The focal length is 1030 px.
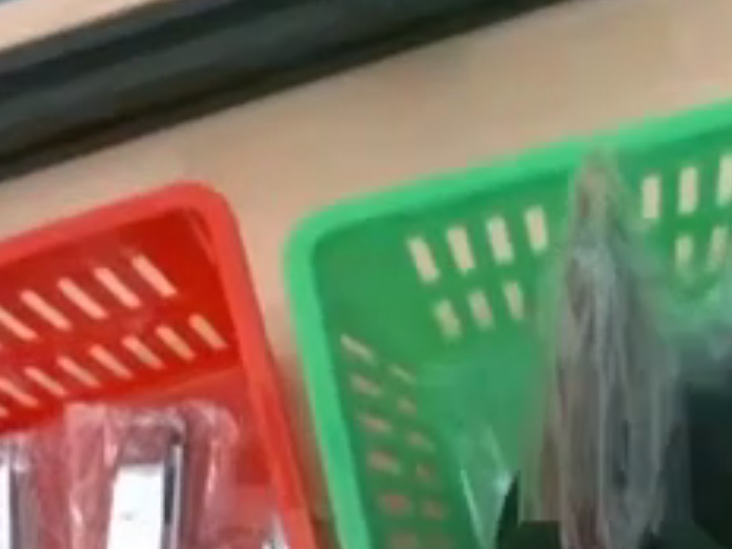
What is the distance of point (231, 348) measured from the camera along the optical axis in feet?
0.739

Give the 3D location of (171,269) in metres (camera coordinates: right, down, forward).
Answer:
(-0.035, 0.000, 0.196)

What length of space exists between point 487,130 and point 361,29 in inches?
1.38

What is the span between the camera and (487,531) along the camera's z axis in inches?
8.14

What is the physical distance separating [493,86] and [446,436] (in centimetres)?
8.2

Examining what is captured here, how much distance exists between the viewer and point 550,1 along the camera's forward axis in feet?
0.792

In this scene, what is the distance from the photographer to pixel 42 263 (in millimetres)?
189

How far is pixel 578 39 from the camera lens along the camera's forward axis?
9.38 inches

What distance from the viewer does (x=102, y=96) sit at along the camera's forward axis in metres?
0.239

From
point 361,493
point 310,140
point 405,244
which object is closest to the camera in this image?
point 361,493

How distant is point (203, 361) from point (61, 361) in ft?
0.091

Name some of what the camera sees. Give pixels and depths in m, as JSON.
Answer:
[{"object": "green tray", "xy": [452, 212], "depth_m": 0.177}]

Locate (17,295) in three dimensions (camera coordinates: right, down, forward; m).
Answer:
(-0.062, 0.004, 0.195)

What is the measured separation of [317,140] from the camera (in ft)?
0.803

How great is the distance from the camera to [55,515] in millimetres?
223

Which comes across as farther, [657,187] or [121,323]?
[121,323]

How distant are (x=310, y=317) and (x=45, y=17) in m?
0.122

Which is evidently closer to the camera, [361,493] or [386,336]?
[361,493]
